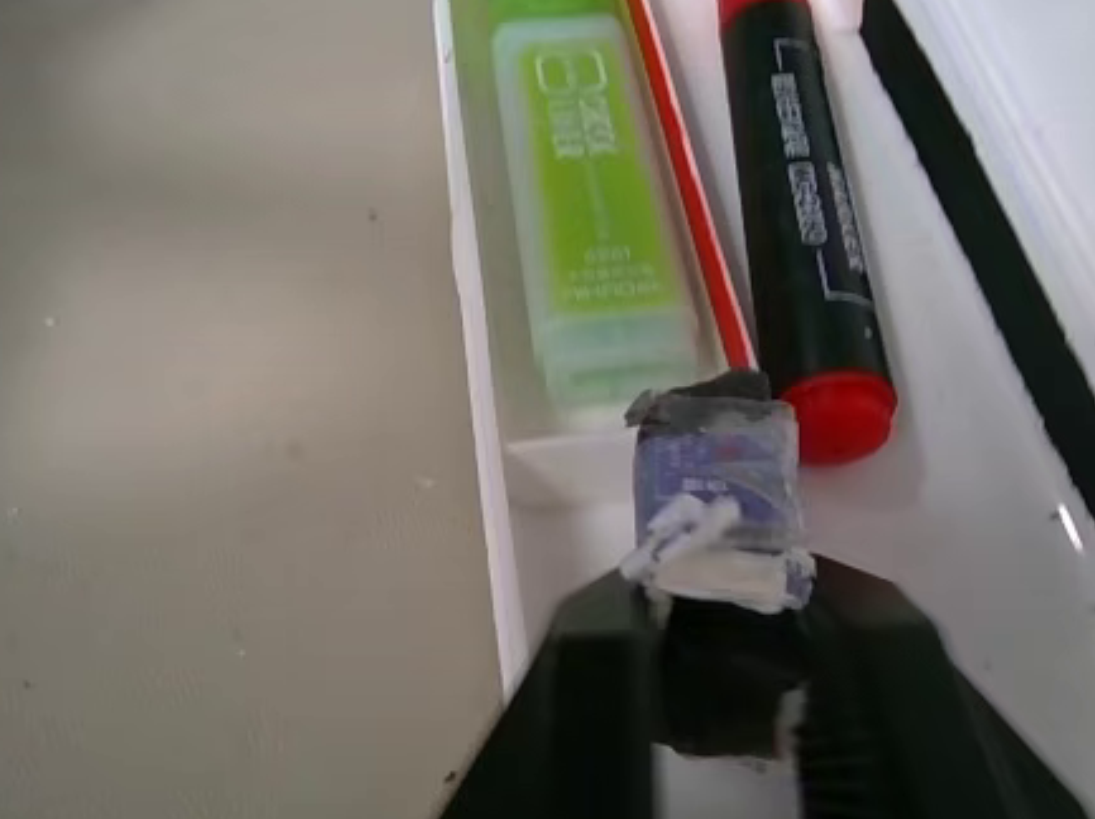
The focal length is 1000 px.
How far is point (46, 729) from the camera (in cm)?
13.6
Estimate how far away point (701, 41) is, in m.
0.200
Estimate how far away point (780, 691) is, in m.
0.088
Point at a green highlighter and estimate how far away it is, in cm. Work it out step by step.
Pixel: (603, 256)
Edge pixels: (508, 163), (658, 141)
Apparent size = √((658 - 508)² + (163 - 141)²) = 152 px
Real size ≈ 2.5 cm
Distance from the camera = focal length · real size / apparent size = 1000 · 2.5 / 152 = 16.4 cm
